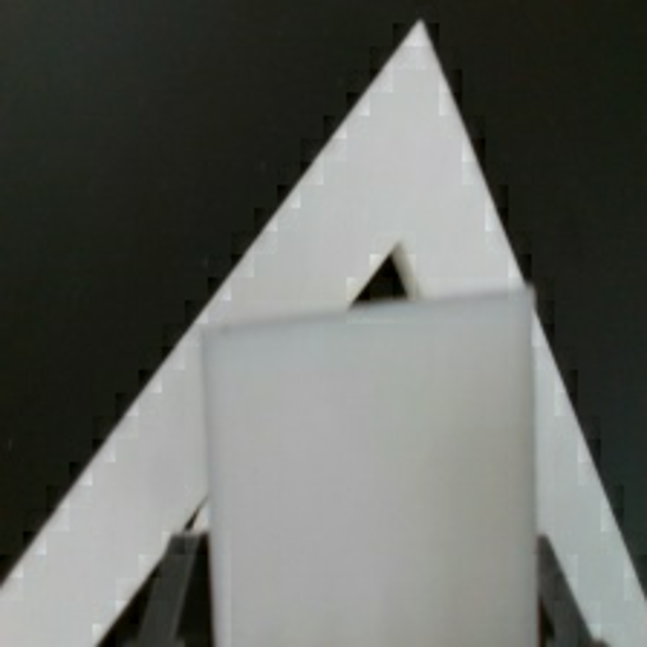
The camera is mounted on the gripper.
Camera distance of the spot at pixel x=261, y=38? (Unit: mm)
131 mm
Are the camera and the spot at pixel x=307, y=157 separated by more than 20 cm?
no
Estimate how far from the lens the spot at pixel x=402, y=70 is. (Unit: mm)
106 mm
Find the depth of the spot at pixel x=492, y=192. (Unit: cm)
13.6 cm
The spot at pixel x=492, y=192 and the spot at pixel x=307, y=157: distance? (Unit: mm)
55 mm
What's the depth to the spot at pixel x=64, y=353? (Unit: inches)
5.3 in
